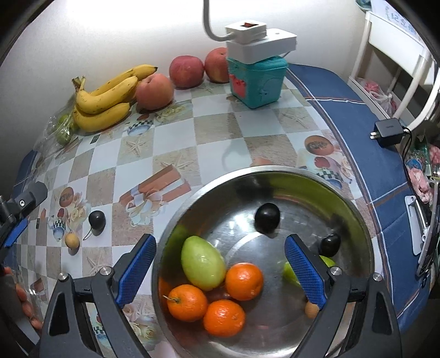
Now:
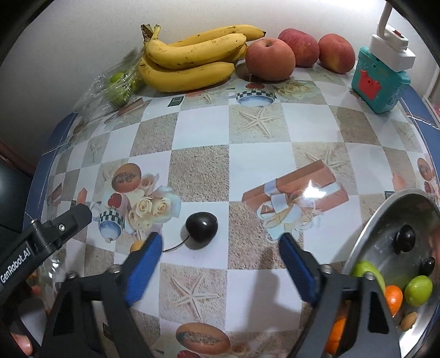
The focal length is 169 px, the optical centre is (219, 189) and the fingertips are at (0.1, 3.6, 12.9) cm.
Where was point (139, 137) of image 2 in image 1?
[73, 168]
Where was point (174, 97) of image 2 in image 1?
[95, 136]
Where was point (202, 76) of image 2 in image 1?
[109, 117]
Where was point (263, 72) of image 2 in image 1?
[146, 105]
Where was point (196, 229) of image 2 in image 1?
[92, 221]
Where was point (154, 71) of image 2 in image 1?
[82, 117]
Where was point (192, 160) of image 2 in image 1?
[97, 180]
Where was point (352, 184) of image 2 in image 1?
[196, 177]
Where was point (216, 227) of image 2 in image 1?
[105, 220]
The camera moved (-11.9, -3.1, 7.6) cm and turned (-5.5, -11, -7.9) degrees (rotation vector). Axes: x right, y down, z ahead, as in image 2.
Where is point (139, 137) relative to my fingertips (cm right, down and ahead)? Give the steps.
Same point in image 1: (73, 168)
Lens distortion: too large to triangulate
Estimated depth ≈ 21.1 cm
Right of the camera ≈ -11.2 cm
Down from the camera ≈ -7.4 cm
From the fingertips = (right, down, depth) − fingertips = (-11.2, -7.4, 21.1) − (0.1, 3.6, 12.9) = (-11.3, -11.0, 8.2) cm
Would closing now pinch that exact spot? no
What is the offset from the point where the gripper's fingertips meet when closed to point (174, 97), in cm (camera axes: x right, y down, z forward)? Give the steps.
Same point in image 1: (95, 136)
Lens distortion: too large to triangulate
Estimated depth ≈ 22.8 cm
Right of the camera ≈ -6.9 cm
Down from the camera ≈ -14.2 cm
From the fingertips = (right, down, depth) − fingertips = (-6.9, -14.2, 22.8) − (0.1, 3.6, 12.9) = (-7.0, -17.8, 9.9) cm
Would closing now pinch that exact spot? no
